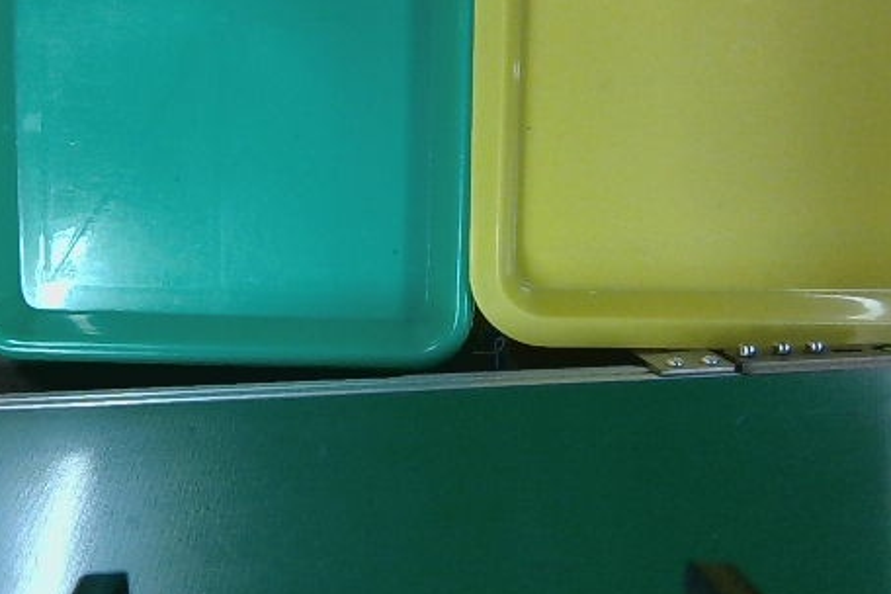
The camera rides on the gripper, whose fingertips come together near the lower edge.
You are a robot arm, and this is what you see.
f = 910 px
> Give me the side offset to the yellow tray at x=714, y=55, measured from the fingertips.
Maybe 17.0 centimetres right.
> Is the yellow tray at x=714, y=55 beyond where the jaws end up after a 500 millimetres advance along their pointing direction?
No
